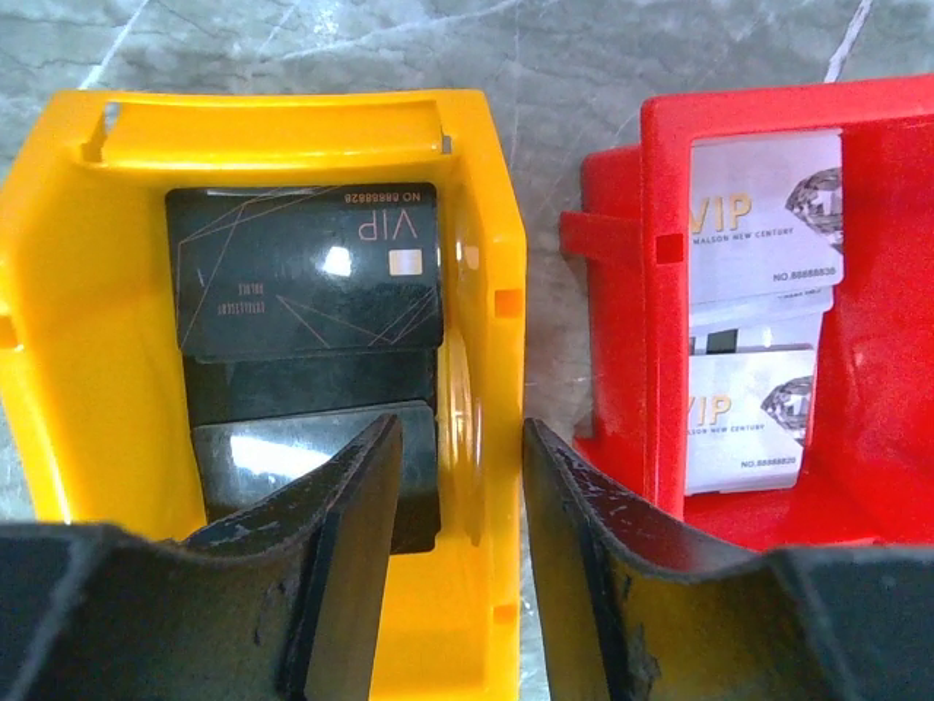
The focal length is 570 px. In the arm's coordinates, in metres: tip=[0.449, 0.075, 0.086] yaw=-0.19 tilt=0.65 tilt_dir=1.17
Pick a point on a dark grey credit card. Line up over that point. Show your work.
Dark grey credit card: pixel (283, 270)
Where the gripper would land: (469, 424)
Error right in the image ~ -0.054 m
Error up in the image ~ 0.036 m
Image right, in the arm's axes = (cos(yaw), sin(yaw)) = (cos(-0.19), sin(-0.19)) = (0.982, -0.189)
Image up, in the arm's axes = (-sin(yaw), cos(yaw)) = (0.189, 0.982)
Move = error right * image right + error up * image up = -0.054 * (0.982, -0.189) + 0.036 * (0.189, 0.982) = (-0.046, 0.046) m
New position = tip + move = (0.449, 0.075) + (-0.046, 0.046) = (0.403, 0.121) m
Distance to move = sqrt((-0.046)**2 + 0.046**2) = 0.065 m
Already lined up (within 0.02 m)? 0.065 >= 0.02, so no
